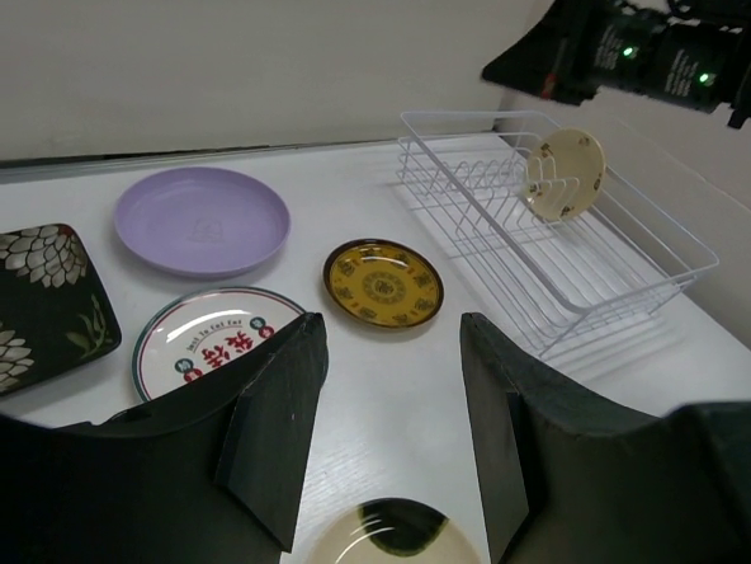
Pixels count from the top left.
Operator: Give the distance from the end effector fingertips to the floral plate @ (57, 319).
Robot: approx 450 millimeters
